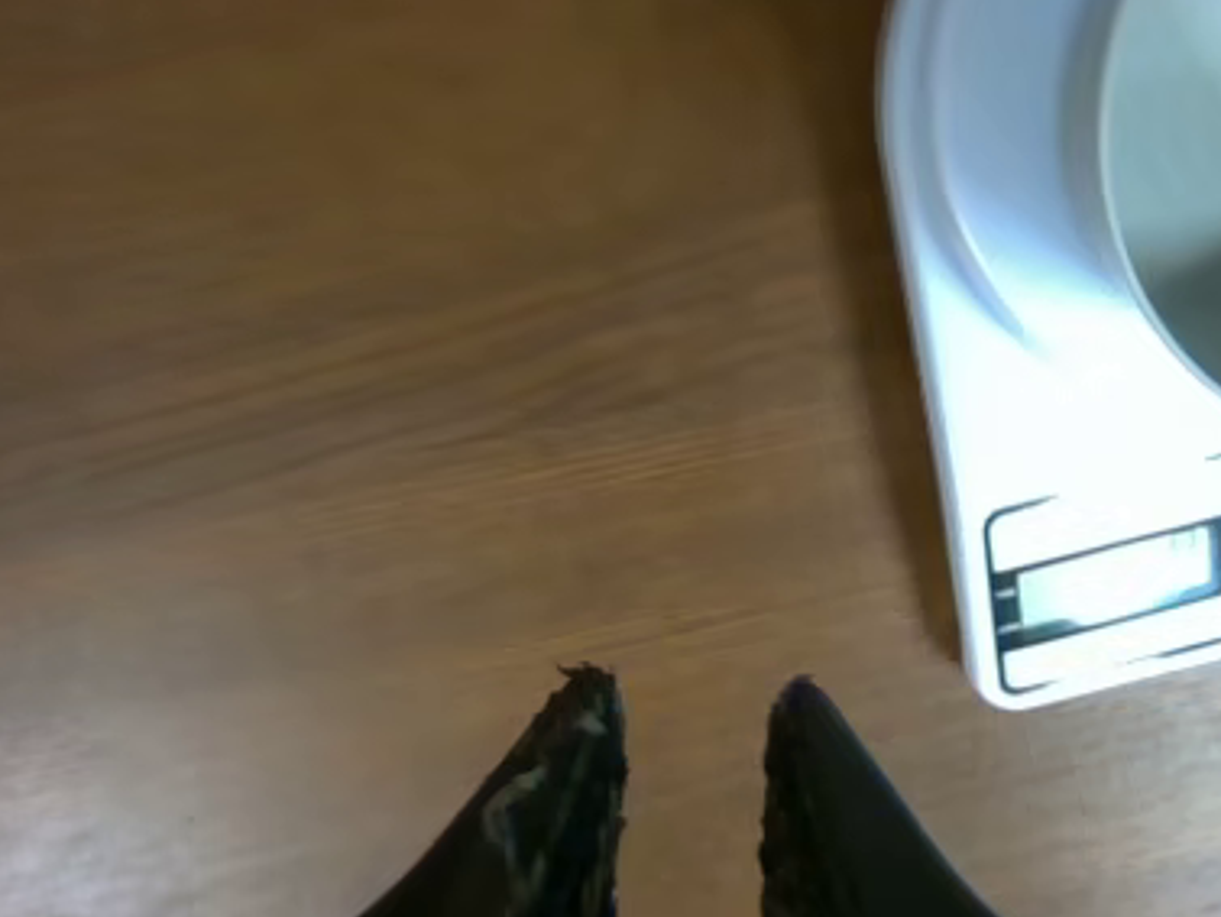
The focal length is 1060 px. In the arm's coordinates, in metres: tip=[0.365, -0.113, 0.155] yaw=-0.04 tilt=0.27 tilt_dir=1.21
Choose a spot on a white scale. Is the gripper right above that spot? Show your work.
White scale: pixel (1177, 536)
Spot straight below the gripper: (650, 366)
Offset right in the image ≈ 0.132 m
Offset up in the image ≈ -0.041 m
Image right, in the arm's axes = (cos(yaw), sin(yaw)) = (cos(-0.04), sin(-0.04)) = (0.999, -0.040)
Image up, in the arm's axes = (-sin(yaw), cos(yaw)) = (0.040, 0.999)
Move = offset right × image right + offset up × image up = 0.132 × (0.999, -0.040) + (-0.041) × (0.040, 0.999) = (0.130, -0.046) m
Goal = tip + move = (0.365, -0.113) + (0.130, -0.046) = (0.495, -0.159) m
Distance to move = √(0.130² + (-0.046)²) = 0.138 m
Lined up (within 0.02 m)? 0.138 ≥ 0.02, so no
